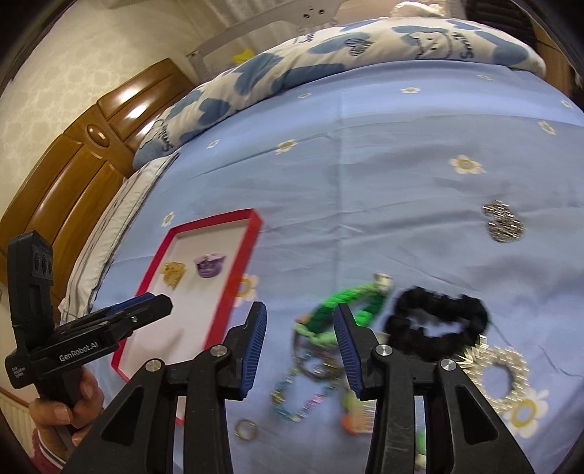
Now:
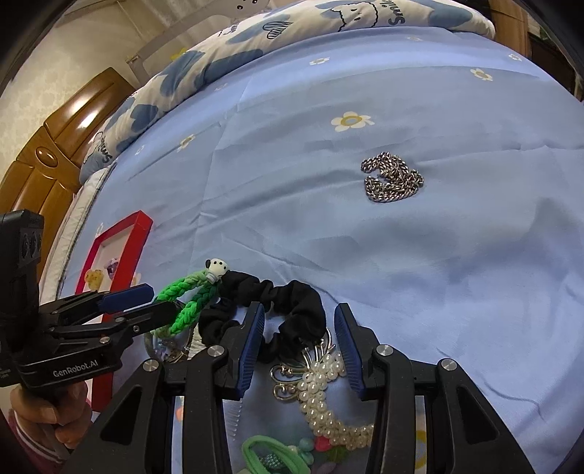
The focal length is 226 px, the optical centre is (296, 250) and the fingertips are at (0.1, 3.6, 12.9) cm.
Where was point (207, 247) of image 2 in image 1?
[357, 260]
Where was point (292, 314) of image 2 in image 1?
[467, 321]
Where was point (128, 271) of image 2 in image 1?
[240, 271]
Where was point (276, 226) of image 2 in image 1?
[429, 250]
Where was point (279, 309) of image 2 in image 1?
[455, 316]
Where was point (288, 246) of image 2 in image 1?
[446, 269]
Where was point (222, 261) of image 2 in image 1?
[390, 276]
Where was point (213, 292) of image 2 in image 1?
[385, 304]
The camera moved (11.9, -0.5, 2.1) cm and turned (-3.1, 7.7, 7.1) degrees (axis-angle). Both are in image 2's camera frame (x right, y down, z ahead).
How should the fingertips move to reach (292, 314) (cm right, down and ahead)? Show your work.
Same point in image 1: (467, 321)
Lens distortion: too large to triangulate
Depth by eye ≈ 12.2 cm
Right of the camera = (x - centre x) * depth / focal length = (292 - 296) * 12.2 / 226 = -0.2 cm
Down from the camera = (y - centre y) * depth / focal length = (314 - 250) * 12.2 / 226 = 3.5 cm
From the fingertips = (right, down, depth) - fingertips = (-0.2, 3.5, 12.2) - (0.1, 3.6, 12.9) = (-0.3, -0.1, -0.7) cm
Between the fingers? yes
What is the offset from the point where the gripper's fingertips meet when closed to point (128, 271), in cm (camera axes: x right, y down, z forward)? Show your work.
Same point in image 1: (240, 271)
Lens distortion: too large to triangulate
Depth by eye ≈ 23.4 cm
Right of the camera ≈ -22.1 cm
Down from the camera ≈ 2.7 cm
From the fingertips = (right, down, depth) - fingertips = (-22.1, 2.7, 23.4) - (0.1, 3.6, 12.9) = (-22.2, -0.9, 10.5) cm
Between the fingers? no
